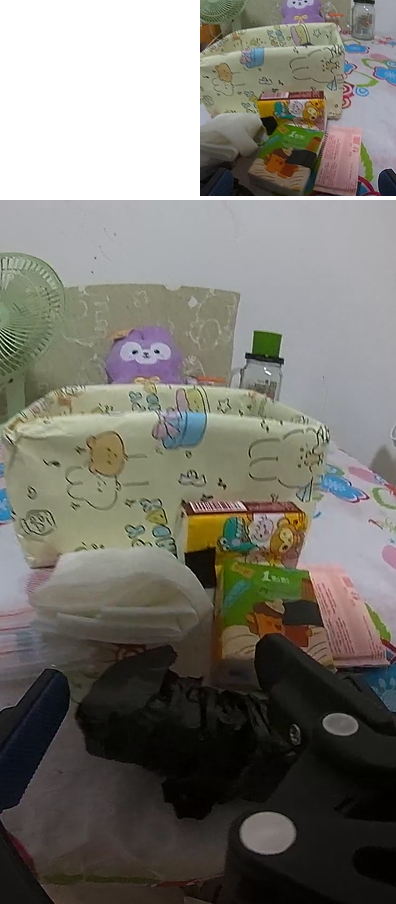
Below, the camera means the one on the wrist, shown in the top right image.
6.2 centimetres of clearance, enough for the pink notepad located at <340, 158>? Yes
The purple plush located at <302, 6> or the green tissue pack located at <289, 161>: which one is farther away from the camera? purple plush
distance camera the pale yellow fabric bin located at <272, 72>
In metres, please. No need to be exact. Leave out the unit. 0.18
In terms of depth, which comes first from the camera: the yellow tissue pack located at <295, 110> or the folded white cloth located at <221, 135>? folded white cloth
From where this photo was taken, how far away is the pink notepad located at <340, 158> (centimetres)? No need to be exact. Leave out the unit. 17
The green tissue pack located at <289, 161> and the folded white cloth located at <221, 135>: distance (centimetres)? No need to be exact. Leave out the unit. 7
